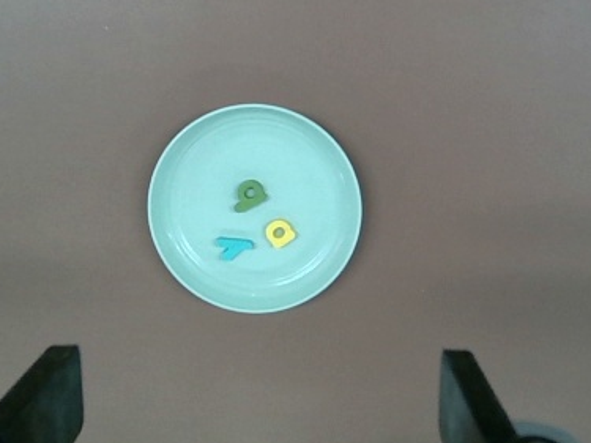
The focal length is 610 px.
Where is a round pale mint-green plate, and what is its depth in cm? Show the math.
Pixel: (234, 145)
Opposite edges: (148, 208), (361, 208)
Span in the image = 361 − 148 = 213 px
True span ≈ 19.8 cm
Distance from the camera = focal length × true span / span in the image = 610 × 19.8 / 213 = 56.7 cm
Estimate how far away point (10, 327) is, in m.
0.613
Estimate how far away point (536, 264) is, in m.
0.590
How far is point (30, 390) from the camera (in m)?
0.125
